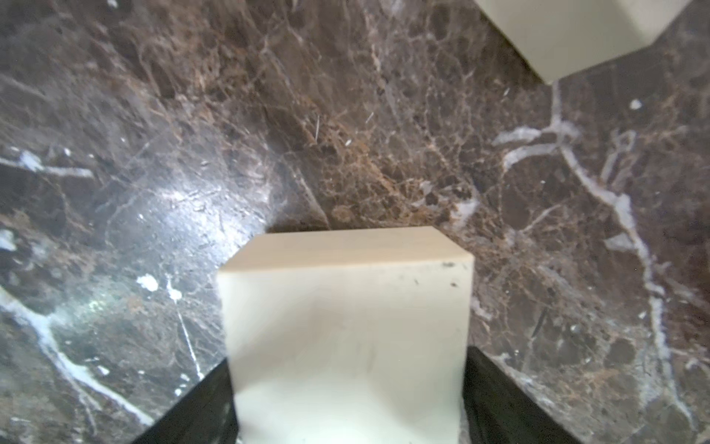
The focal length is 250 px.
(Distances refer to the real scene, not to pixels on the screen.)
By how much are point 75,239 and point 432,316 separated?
156 millimetres

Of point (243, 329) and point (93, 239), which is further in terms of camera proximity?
point (93, 239)

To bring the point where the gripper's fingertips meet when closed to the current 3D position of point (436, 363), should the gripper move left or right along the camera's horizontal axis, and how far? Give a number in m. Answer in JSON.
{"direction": "right", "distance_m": 0.026}

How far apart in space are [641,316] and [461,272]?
0.410 feet

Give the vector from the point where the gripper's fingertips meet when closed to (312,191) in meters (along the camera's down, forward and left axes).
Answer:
(-0.063, 0.012, 0.019)

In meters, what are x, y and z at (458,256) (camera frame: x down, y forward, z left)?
(0.010, 0.076, -0.032)

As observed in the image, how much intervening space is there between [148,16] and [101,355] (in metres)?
0.149

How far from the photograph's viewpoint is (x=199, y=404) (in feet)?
0.222

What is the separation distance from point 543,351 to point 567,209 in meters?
0.070

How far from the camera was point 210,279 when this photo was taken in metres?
0.117

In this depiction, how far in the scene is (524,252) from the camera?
0.377 feet

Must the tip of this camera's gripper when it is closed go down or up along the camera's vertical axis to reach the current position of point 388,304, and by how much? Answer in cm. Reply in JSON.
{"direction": "up", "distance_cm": 2.7}

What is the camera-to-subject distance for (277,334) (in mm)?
76

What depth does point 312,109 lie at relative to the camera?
9.9cm

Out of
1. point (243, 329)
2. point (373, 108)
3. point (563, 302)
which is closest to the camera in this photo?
point (243, 329)

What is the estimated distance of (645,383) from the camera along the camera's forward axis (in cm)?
13.4

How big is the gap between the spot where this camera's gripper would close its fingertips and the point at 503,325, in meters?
0.080

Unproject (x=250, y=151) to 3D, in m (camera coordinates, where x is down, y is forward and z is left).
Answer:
(-0.027, 0.103, 0.043)

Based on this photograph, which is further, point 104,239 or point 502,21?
point 104,239

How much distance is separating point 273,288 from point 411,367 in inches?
1.97

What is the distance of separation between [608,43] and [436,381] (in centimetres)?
10.5

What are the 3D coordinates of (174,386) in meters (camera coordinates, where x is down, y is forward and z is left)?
(0.083, 0.132, 0.096)

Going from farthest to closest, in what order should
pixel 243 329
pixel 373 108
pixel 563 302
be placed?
pixel 563 302 → pixel 373 108 → pixel 243 329

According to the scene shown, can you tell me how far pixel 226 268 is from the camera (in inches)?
2.89

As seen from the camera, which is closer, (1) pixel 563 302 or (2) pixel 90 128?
(2) pixel 90 128

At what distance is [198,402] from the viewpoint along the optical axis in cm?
6.8

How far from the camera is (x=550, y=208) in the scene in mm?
110
